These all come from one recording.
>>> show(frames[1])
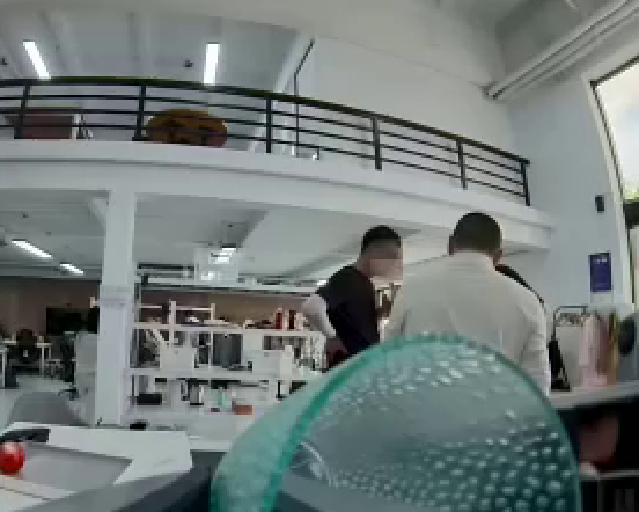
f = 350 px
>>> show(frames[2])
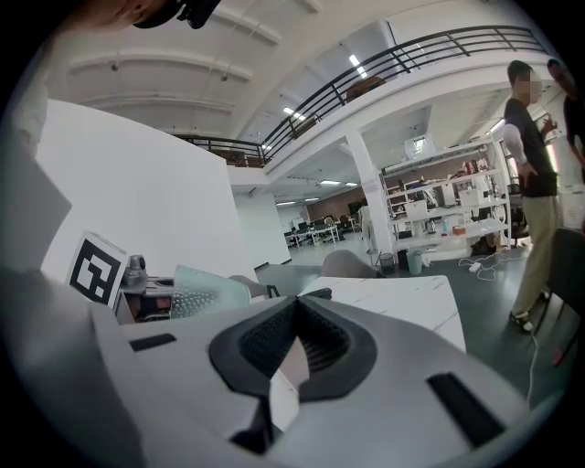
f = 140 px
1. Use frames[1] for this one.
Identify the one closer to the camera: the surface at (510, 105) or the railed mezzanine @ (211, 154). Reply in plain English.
Closer: the railed mezzanine @ (211, 154)
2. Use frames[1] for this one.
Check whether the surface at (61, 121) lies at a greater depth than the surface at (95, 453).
yes
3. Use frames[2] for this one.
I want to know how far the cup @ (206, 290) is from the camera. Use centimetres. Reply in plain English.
About 15cm from the camera.
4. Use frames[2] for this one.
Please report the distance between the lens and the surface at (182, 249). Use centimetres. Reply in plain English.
Maybe 95cm.
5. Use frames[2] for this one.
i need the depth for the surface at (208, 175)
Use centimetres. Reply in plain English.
122cm from the camera.
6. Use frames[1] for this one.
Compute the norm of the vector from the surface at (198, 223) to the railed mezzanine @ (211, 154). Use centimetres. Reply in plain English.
roughly 168cm
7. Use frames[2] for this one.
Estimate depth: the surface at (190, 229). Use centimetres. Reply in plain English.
The depth is 103cm.
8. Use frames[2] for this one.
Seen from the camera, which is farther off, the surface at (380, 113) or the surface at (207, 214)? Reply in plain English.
It's the surface at (380, 113).
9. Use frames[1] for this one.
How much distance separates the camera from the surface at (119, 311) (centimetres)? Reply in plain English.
Somewhere near 259cm.
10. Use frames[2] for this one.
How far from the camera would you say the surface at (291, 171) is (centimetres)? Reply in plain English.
317cm.
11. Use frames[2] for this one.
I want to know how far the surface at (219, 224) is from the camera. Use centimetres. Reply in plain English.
Maybe 125cm.
